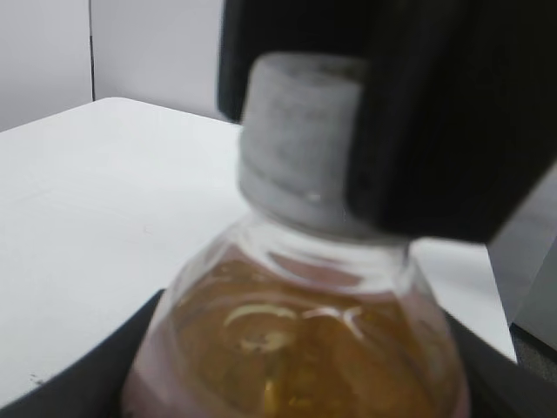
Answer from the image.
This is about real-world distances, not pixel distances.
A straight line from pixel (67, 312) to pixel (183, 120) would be 15.8 inches long.
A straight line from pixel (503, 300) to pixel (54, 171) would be 25.1 inches long.
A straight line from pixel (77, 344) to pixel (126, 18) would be 20.7 inches long.
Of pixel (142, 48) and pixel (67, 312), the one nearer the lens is pixel (67, 312).
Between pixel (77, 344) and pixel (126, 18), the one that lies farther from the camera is pixel (126, 18).
